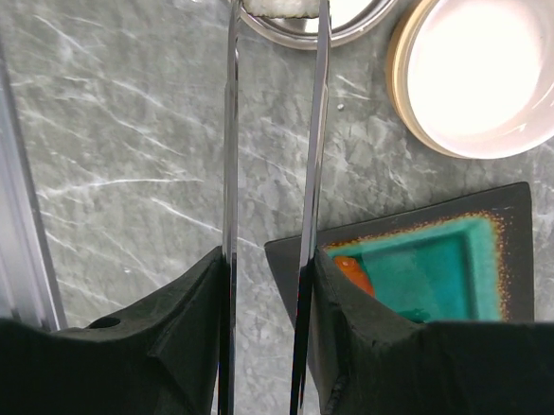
Query: How far away does the spot at [169, 261] sit from the point where this was shot? Use mm.
Result: 347 mm
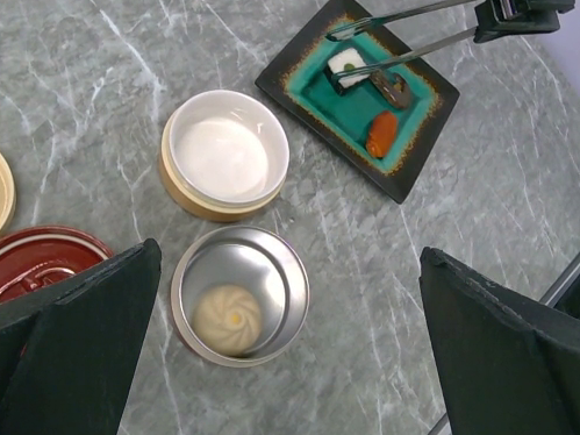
Query: How far away does the spot at [412, 214] sit from the point where this was shot? Use mm.
Result: 528 mm
